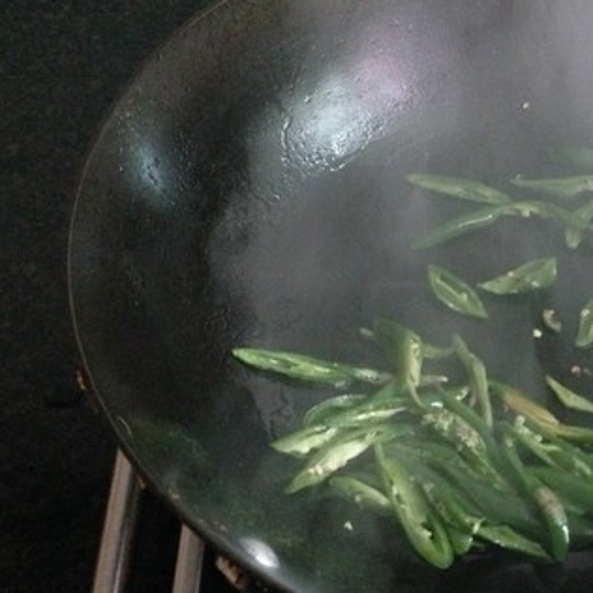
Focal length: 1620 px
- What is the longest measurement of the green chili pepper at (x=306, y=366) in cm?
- Somewhere around 5.2 centimeters.
